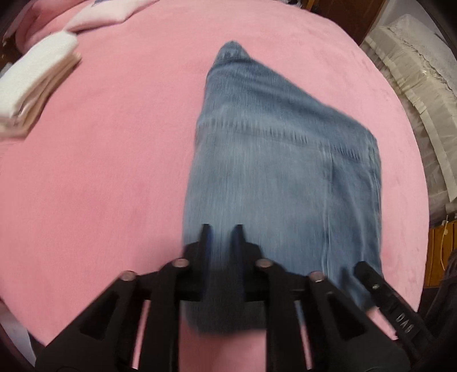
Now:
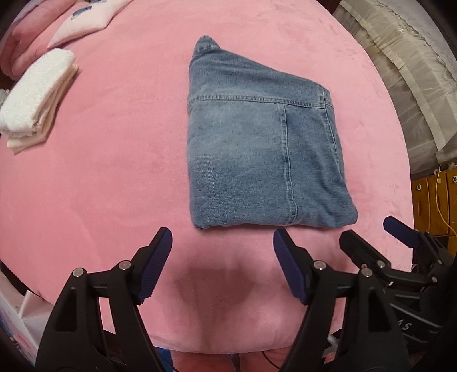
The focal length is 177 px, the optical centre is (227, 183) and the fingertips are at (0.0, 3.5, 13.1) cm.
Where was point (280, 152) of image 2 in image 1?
[321, 227]
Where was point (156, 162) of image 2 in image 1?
[139, 210]
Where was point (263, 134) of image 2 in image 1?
[302, 197]
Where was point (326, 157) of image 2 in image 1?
[368, 231]
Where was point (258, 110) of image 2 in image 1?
[298, 156]
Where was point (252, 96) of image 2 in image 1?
[292, 133]
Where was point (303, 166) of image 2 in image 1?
[343, 246]
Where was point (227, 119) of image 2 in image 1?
[255, 166]
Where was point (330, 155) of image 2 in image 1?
[374, 229]
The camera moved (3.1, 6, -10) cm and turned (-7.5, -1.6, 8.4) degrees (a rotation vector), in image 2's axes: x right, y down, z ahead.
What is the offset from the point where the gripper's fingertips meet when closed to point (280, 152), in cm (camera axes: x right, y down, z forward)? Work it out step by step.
Same point in image 1: (321, 227)
Lens distortion: too large to triangulate
Estimated depth ~ 28.4 cm
Right of the camera ~ 8.8 cm
Down from the camera ~ -5.1 cm
From the fingertips = (right, down, depth) - fingertips = (8.8, -5.1, 28.4) - (0.0, 3.5, 13.1) = (8.8, -8.6, 15.3) cm
Is that point where the fingertips would close? no
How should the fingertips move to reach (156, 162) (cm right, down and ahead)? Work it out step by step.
Same point in image 1: (139, 210)
Lens distortion: too large to triangulate
Estimated depth ~ 27.7 cm
Right of the camera ~ -11.9 cm
Down from the camera ~ -3.4 cm
From the fingertips = (right, down, depth) - fingertips = (-11.9, -3.4, 27.7) - (0.0, 3.5, 13.1) = (-11.9, -6.9, 14.6) cm
Is that point where the fingertips would close? no
